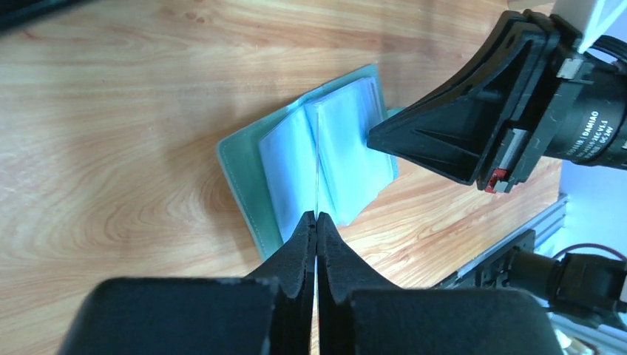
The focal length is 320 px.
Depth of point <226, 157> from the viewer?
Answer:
6.6 in.
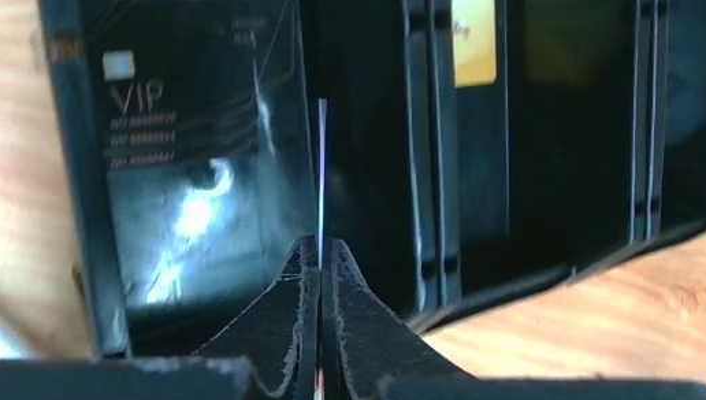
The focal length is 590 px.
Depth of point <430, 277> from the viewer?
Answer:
8.7 in.
